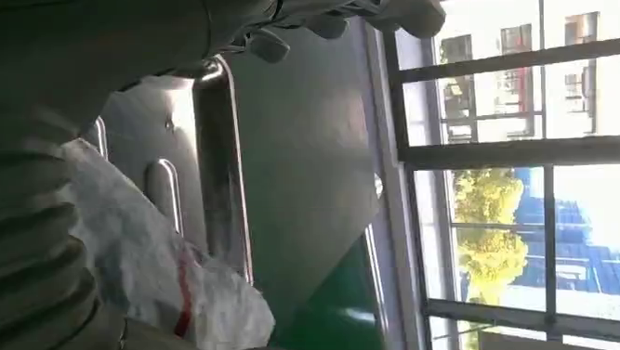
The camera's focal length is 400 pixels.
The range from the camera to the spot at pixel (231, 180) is 24.0 centimeters.
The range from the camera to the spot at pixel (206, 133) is 23.5 centimeters.
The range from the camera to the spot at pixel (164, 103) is 21.3 centimeters.
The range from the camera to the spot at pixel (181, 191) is 22.1 centimeters.
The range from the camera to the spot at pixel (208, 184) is 23.5 centimeters.
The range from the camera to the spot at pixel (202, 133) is 23.4 centimeters.
